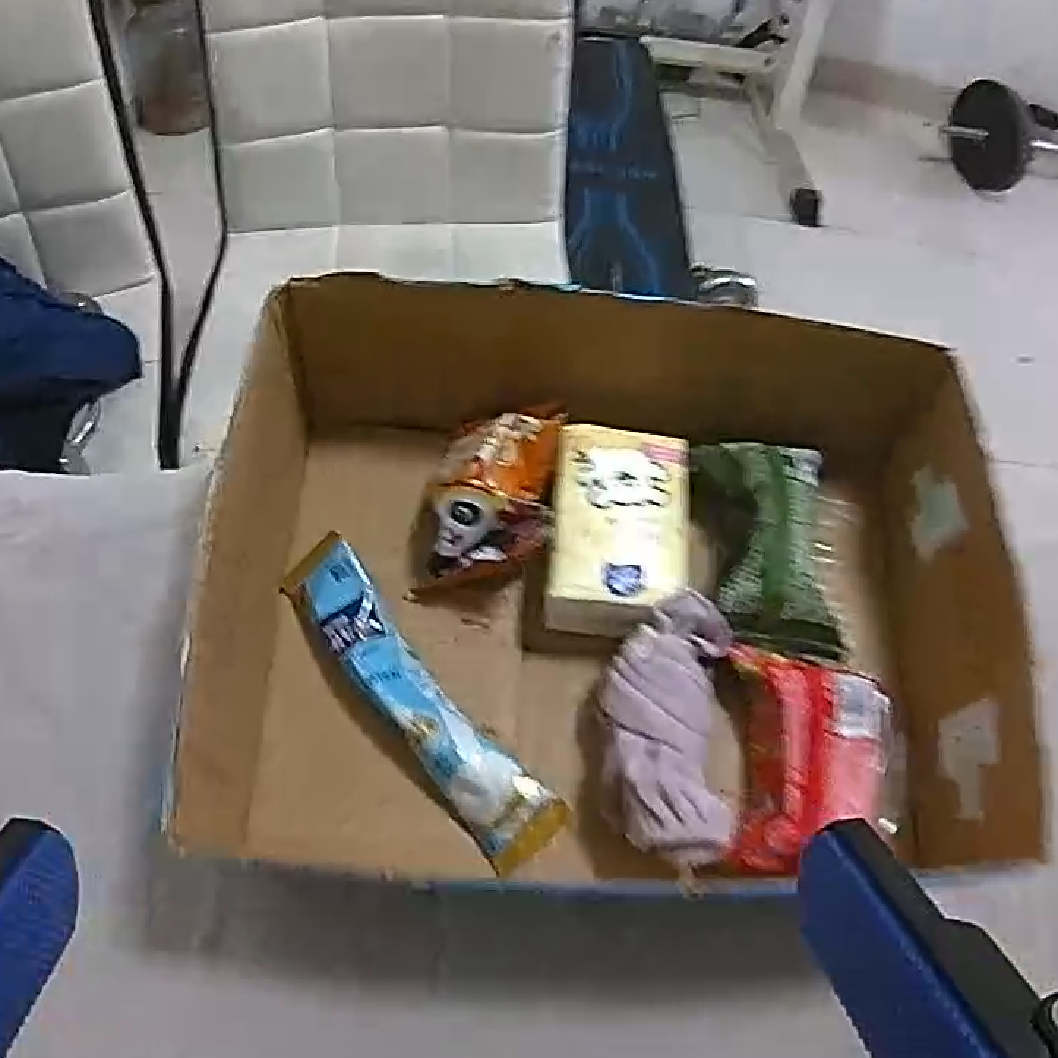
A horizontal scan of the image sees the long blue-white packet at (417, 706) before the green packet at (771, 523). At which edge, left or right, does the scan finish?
right

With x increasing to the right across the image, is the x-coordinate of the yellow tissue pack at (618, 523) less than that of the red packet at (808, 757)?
yes

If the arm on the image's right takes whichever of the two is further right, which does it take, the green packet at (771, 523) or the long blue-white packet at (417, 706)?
the green packet

